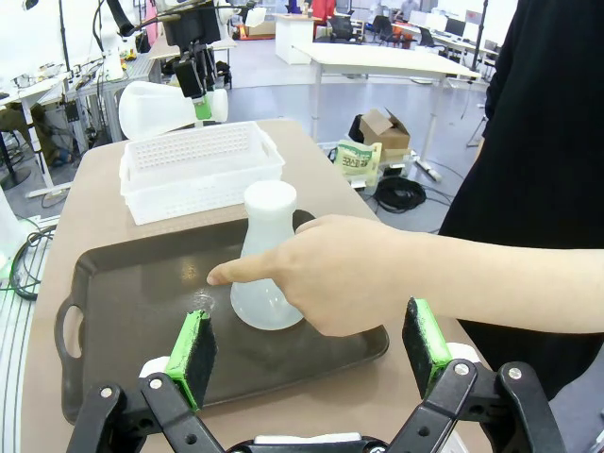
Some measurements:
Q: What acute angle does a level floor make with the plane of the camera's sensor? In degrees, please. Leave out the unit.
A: 50
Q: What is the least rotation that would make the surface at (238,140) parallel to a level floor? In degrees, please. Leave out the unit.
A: 86
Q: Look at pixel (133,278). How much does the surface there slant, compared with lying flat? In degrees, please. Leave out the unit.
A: 1
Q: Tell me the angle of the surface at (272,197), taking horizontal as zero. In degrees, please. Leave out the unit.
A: 1
